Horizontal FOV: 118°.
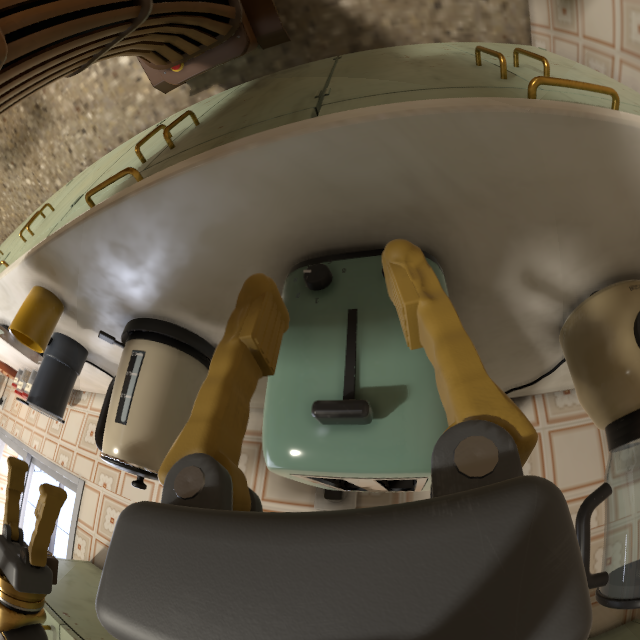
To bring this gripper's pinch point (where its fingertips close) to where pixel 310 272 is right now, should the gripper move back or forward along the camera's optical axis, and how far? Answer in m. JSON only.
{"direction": "forward", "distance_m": 0.120}

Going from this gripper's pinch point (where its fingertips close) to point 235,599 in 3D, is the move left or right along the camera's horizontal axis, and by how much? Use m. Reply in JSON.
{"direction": "left", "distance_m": 0.018}

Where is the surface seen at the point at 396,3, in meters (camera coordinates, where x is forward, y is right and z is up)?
(0.547, 0.225, 0.931)

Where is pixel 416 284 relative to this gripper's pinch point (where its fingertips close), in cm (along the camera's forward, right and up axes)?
(-3.4, 2.7, -0.3)

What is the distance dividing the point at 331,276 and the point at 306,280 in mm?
21

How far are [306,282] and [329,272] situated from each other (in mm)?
21

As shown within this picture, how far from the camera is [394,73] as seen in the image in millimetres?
369

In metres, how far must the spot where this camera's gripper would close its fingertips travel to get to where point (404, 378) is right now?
0.10

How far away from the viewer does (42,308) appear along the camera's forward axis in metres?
0.36

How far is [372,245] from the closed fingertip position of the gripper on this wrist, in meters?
0.15

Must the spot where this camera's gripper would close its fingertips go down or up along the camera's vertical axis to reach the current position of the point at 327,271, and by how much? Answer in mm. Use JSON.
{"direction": "up", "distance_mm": 25}

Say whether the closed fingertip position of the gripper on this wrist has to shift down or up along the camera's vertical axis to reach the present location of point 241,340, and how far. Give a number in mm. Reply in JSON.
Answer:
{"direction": "down", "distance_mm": 22}

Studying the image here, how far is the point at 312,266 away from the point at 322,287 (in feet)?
0.07

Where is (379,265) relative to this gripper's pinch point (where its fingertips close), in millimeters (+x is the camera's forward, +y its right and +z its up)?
(119, 44, 31)

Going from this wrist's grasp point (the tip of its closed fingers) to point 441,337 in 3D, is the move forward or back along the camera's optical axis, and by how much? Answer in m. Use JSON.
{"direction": "back", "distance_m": 0.053}

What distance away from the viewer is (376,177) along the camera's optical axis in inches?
8.44

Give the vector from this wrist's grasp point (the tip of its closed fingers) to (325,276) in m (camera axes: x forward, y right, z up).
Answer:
(0.114, -0.001, 0.021)

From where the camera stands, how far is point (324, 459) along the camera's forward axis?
18.6 centimetres

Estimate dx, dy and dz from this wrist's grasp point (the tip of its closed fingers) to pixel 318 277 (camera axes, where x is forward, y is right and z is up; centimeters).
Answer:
(11.5, -0.7, 2.0)

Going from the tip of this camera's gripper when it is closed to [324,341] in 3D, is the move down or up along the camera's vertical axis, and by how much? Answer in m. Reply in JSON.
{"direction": "down", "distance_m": 0.030}
